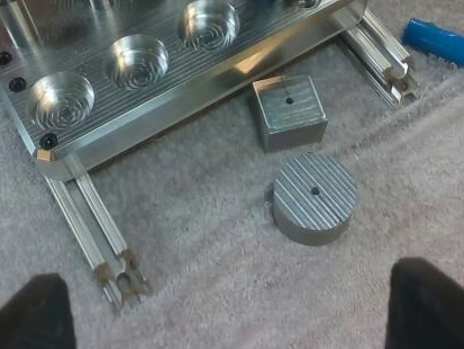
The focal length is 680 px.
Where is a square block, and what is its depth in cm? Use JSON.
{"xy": [289, 109], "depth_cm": 43.5}
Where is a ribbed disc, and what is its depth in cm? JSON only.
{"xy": [312, 197], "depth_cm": 40.7}
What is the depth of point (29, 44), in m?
0.43
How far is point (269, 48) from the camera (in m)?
0.44
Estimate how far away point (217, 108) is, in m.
0.47
